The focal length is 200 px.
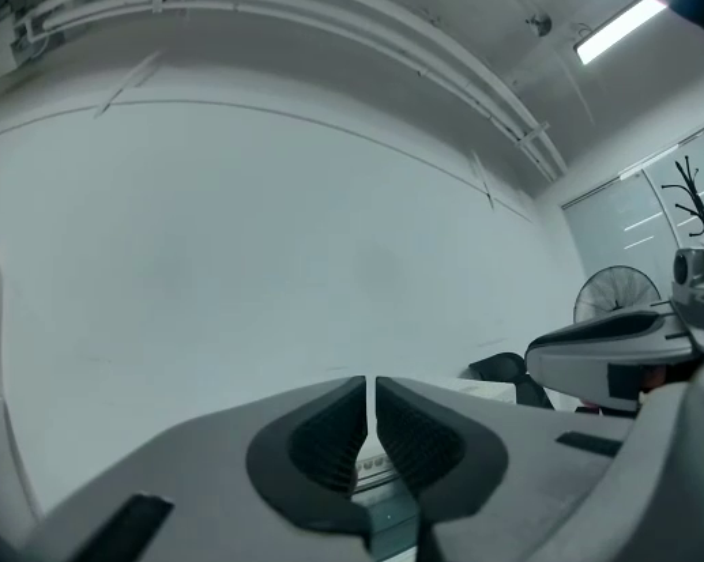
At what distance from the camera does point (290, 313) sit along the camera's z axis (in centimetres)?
60.8

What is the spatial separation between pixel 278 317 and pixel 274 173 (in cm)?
54.3

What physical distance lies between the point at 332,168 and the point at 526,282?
5.129 feet

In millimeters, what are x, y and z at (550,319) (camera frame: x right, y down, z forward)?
(1711, 344, 1313)

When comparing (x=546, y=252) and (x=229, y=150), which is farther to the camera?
(x=546, y=252)

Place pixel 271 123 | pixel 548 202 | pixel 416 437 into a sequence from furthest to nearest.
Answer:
1. pixel 548 202
2. pixel 271 123
3. pixel 416 437

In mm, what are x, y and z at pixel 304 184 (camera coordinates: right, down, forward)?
(-191, -378, 757)

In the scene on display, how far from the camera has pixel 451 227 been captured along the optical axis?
3.421 ft

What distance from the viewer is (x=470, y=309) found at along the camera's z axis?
3.010 ft

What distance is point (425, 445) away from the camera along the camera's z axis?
6.7 centimetres

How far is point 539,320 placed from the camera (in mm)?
1216

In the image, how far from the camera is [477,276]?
101.1cm

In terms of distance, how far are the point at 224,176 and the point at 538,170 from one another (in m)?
3.36

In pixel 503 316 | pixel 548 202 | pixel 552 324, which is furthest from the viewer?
pixel 548 202

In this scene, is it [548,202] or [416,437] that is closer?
[416,437]

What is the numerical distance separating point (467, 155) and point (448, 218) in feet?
3.35

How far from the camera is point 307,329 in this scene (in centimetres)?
61.3

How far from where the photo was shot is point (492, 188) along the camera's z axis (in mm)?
1491

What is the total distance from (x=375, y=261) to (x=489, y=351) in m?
0.76

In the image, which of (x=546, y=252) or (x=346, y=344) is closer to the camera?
(x=346, y=344)

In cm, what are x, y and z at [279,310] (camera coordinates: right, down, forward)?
(-21.5, 8.9, 59.9)

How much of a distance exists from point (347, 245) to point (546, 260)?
2.21 metres

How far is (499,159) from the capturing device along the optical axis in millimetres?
1900
